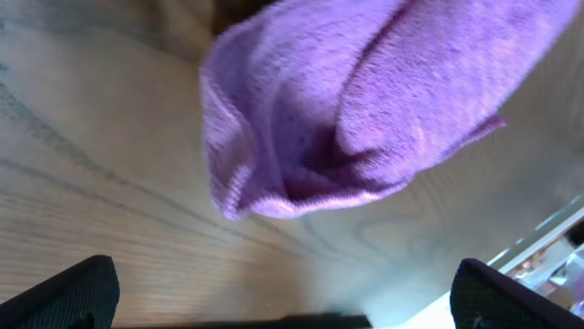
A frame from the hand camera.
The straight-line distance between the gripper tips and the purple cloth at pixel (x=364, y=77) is 106 mm.
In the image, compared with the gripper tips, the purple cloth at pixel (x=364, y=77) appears higher.
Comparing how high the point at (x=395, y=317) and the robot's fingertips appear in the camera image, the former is lower.
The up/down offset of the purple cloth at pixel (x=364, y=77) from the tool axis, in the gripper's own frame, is 26 mm up.
